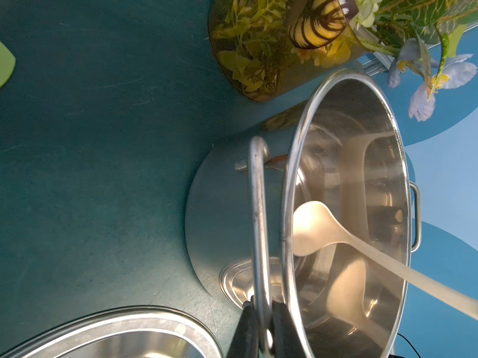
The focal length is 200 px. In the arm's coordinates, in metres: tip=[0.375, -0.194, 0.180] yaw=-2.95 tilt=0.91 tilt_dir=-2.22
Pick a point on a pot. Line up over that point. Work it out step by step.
Pot: at (354, 179)
Where the gripper would land: (269, 298)
Offset right in the picture ≈ 0.229 m
Offset up in the picture ≈ 0.074 m
Picture right, in the arm's axes = (cos(yaw), sin(yaw)) = (cos(-2.95), sin(-2.95)) = (-0.982, -0.190)
Picture up, in the arm's axes = (-sin(yaw), cos(yaw)) = (0.190, -0.982)
Move = offset right × picture right + offset up × picture up = 0.229 × (-0.982, -0.190) + 0.074 × (0.190, -0.982) = (-0.211, -0.116) m
Goal = tip + move = (0.375, -0.194) + (-0.211, -0.116) = (0.164, -0.310) m
Length of the move = √((-0.211)² + (-0.116)²) = 0.241 m
Lined up to begin with (within 0.02 m)? 0.241 ≥ 0.02, so no
